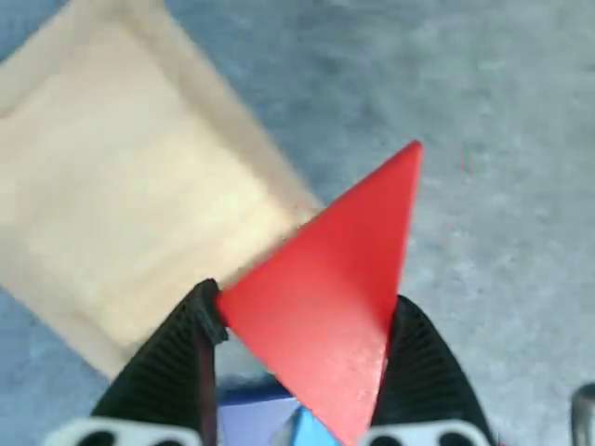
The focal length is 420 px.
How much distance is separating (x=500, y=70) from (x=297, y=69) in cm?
7.7

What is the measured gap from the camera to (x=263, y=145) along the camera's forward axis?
156mm

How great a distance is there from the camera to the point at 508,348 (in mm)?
197

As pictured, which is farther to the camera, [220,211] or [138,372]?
[220,211]

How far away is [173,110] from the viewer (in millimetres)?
158

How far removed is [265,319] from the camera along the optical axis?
110mm

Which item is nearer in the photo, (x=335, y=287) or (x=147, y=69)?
(x=335, y=287)

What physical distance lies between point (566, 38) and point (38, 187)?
21.2 centimetres

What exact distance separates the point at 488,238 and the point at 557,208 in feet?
0.101

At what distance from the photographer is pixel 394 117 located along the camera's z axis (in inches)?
6.45

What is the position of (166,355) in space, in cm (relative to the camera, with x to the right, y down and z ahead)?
(-3.0, 2.9, 9.1)

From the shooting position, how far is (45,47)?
147 millimetres

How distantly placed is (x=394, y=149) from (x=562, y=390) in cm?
14.9

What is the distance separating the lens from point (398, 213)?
0.104m

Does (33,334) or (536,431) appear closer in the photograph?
(33,334)

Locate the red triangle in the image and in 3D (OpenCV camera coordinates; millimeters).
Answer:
(336,279), at (7, 14, 108)

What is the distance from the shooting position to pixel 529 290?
18.9 centimetres

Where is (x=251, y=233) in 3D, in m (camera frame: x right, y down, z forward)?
(-0.023, 0.004, 0.173)
